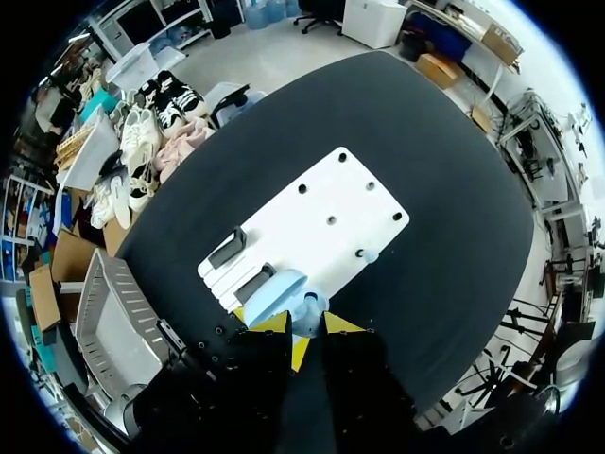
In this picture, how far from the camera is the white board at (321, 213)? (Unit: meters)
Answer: 0.279 meters, roughly.
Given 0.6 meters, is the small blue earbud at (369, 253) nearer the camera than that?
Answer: yes
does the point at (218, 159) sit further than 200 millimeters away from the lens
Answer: yes
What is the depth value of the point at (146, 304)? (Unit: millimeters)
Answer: Looks like 263 millimeters.
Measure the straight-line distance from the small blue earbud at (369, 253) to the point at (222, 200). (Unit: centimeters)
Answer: About 23.3 centimeters apart.
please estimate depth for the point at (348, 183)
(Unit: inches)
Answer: Somewhere near 11.2 inches.
